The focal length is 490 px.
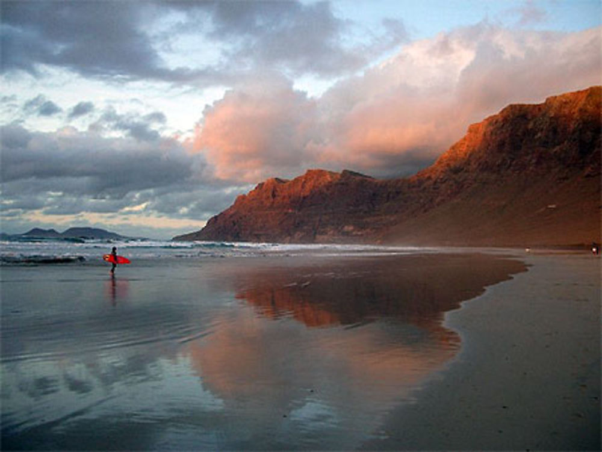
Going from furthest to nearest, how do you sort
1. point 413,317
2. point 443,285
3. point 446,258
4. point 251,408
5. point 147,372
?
point 446,258 > point 443,285 > point 413,317 > point 147,372 > point 251,408

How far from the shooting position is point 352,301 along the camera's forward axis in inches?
571

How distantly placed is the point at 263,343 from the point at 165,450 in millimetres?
4398

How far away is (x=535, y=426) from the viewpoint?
484 cm

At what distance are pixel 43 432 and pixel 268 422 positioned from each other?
7.36ft

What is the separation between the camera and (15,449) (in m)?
4.54

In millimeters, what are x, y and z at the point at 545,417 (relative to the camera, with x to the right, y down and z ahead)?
(2534, 1983, 5059)

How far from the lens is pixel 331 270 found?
27734 millimetres

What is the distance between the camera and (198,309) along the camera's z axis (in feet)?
42.4

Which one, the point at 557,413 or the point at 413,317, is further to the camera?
the point at 413,317

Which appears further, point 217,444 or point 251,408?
point 251,408

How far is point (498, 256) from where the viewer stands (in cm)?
4712

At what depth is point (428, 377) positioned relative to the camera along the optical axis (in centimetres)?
663

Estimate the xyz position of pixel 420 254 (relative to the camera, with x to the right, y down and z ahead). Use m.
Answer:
(12.83, 3.10, 52.44)

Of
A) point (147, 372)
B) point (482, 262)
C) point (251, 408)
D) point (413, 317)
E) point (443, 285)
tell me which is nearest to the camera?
point (251, 408)

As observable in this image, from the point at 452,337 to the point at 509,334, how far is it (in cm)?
112

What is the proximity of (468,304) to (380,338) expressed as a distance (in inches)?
217

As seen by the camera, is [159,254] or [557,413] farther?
[159,254]

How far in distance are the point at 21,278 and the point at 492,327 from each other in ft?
65.7

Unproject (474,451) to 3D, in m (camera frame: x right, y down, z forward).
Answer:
(1.57, 2.04, 4.42)

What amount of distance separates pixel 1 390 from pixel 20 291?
1236 cm

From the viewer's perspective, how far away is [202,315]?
12.1 meters

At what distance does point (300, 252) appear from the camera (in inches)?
2421
